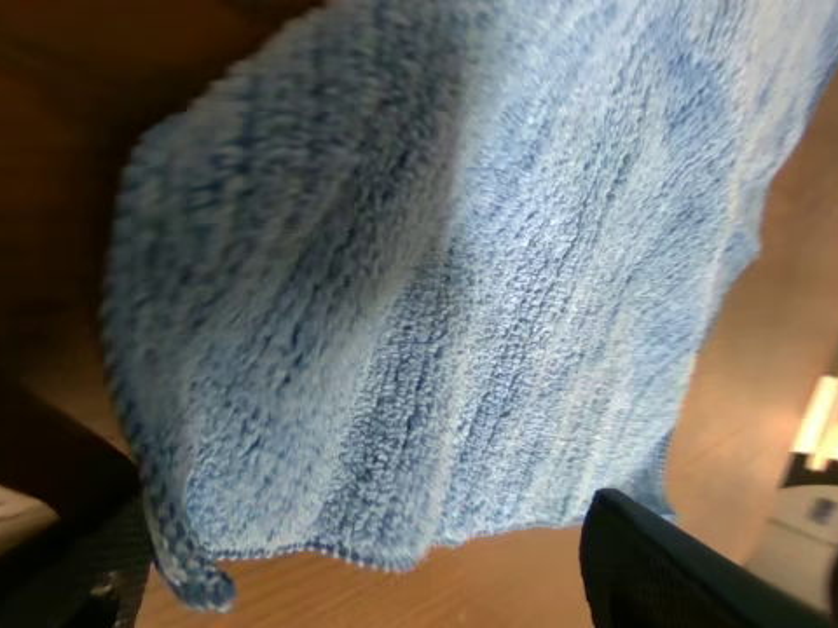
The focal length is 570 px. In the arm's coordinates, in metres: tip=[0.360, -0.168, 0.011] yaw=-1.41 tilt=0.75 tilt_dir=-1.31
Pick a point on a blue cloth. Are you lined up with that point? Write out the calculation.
Blue cloth: pixel (433, 246)
Going straight down, the gripper lands at: (271, 452)
Error right in the image ≈ 0.043 m
Error up in the image ≈ 0.035 m
Image right, in the arm's axes = (cos(yaw), sin(yaw)) = (cos(-1.41), sin(-1.41)) = (0.160, -0.987)
Image up, in the arm's axes = (-sin(yaw), cos(yaw)) = (0.987, 0.160)
Move = error right * image right + error up * image up = 0.043 * (0.160, -0.987) + 0.035 * (0.987, 0.160) = (0.041, -0.037) m
Target = tip + move = (0.360, -0.168) + (0.041, -0.037) = (0.401, -0.205) m
Length of the move = sqrt(0.041^2 + (-0.037)^2) = 0.055 m
Lined up (within 0.02 m)? 0.055 >= 0.02, so no
